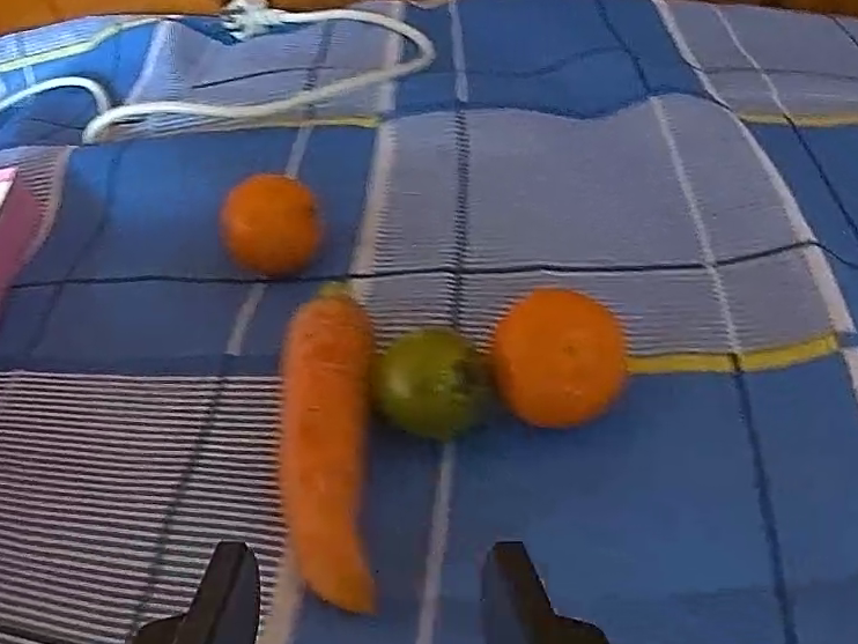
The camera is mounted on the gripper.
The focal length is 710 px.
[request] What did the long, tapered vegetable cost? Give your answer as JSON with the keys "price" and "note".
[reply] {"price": null, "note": "The price can't be told from the photo."}
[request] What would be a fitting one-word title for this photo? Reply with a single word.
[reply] Produce
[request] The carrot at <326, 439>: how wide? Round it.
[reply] 1 in
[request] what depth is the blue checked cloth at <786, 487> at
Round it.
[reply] 7 in
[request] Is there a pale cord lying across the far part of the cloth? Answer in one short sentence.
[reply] Yes, a pale cord lies across the far part of the cloth.
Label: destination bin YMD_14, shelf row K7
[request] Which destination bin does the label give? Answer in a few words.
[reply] Bin YMD_14
